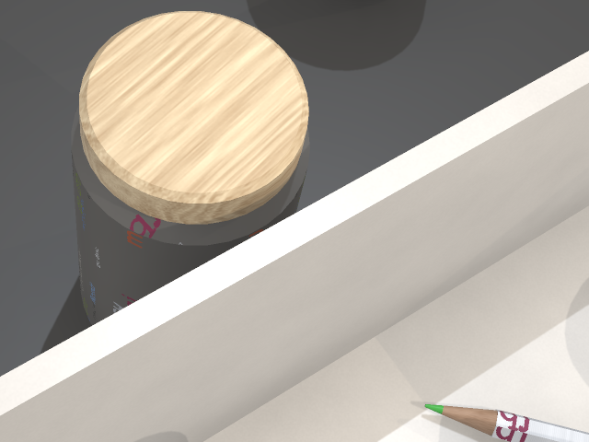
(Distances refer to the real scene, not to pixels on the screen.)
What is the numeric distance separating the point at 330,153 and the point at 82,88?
153 mm

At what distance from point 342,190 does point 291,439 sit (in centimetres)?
12.0

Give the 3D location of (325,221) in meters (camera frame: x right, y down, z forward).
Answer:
(0.008, 0.000, 0.317)

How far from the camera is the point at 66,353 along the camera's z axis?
0.293 meters

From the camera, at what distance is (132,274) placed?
0.358m

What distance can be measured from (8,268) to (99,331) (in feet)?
0.476

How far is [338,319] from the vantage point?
38.8 cm

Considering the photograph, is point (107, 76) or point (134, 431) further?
point (134, 431)

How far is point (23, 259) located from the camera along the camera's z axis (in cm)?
43.4

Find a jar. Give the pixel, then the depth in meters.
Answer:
[181,151], 0.325 meters

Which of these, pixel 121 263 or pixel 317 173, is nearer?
pixel 121 263

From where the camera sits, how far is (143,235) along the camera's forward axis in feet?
1.098

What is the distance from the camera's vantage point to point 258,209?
339 millimetres

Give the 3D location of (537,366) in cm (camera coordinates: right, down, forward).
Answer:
(8.3, 4.9, 43.4)

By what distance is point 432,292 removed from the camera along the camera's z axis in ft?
1.412

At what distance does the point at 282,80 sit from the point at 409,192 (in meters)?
0.045

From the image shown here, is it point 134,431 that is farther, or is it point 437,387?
point 437,387

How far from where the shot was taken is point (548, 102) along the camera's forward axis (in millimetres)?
342
